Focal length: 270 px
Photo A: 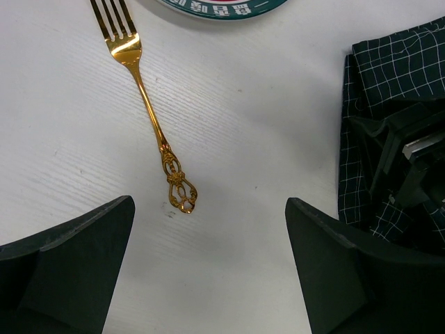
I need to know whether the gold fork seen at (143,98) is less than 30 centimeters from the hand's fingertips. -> Yes
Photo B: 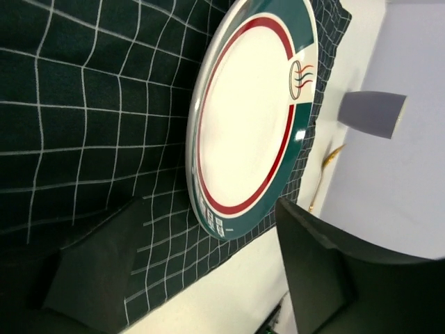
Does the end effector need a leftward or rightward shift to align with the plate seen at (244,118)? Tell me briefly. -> Should be right.
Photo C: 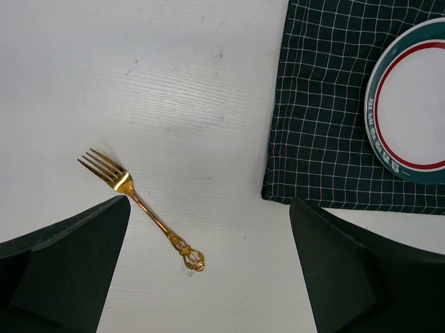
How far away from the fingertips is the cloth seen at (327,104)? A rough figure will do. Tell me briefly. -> Looks like 25 centimeters.
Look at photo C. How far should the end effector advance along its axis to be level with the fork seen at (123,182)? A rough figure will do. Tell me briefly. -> 11 centimeters in the pointing direction.
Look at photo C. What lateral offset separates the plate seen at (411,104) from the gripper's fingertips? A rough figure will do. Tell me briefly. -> 25 centimeters to the right.
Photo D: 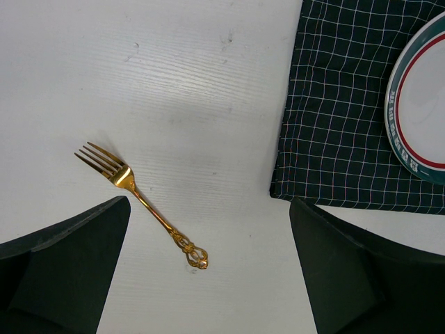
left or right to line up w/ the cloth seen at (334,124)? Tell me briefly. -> Right for the cloth seen at (334,124).
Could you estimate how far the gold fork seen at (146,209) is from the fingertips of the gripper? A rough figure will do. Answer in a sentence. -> It's 19 centimeters.
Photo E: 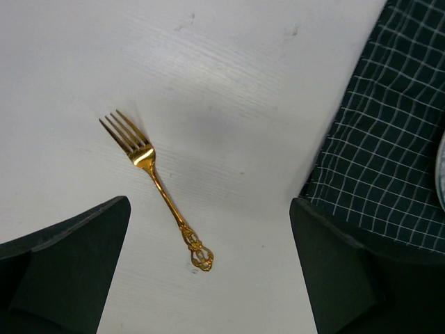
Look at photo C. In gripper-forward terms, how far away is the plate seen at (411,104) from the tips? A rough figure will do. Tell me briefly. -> 20 centimeters in the pointing direction.
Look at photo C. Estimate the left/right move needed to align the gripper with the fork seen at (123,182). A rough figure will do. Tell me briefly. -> Something like 11 centimeters to the left.
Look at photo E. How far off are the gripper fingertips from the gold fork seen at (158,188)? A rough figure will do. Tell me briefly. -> Around 15 centimeters to the gold fork seen at (158,188).
